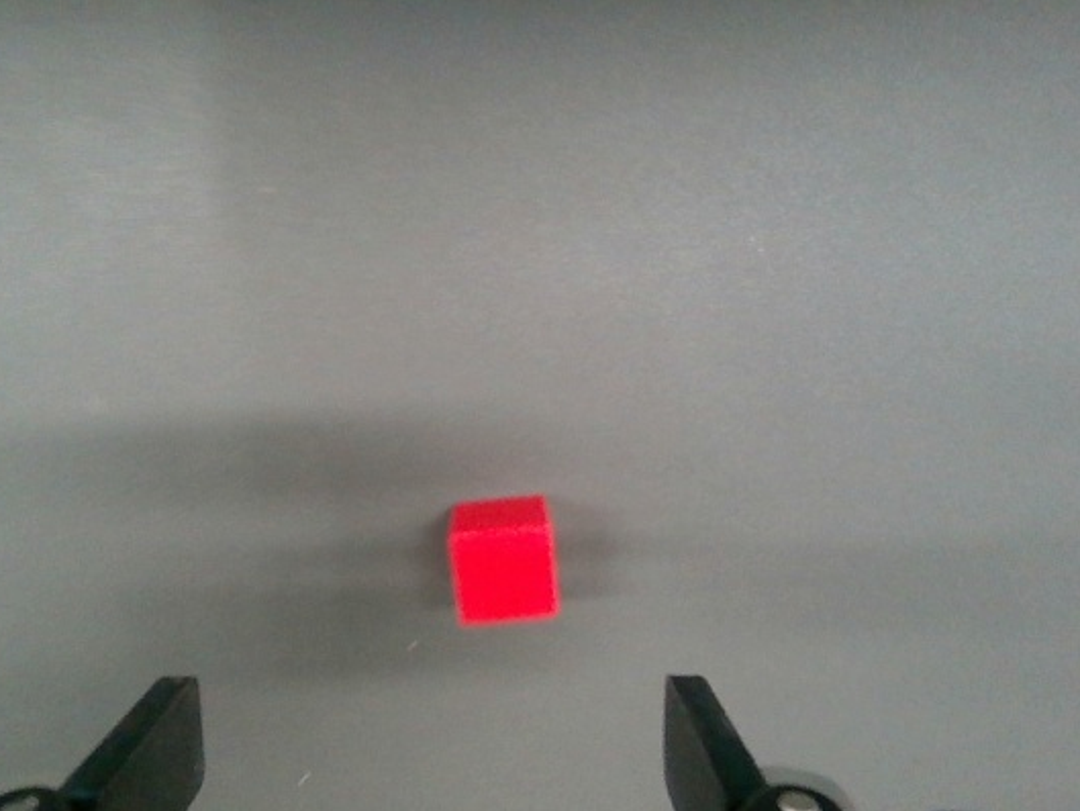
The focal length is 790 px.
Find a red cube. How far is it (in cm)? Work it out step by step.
Pixel: (501, 540)
Opposite edges: (496, 501), (508, 621)
Apparent span = √((508 − 496)² + (621 − 501)²) = 121 px
Real span ≈ 4.4 cm
Depth = focal length × real span / apparent span = 790 × 4.4 / 121 = 28.7 cm
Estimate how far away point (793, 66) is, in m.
0.275
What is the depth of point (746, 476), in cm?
30.4
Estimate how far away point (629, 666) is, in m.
0.321
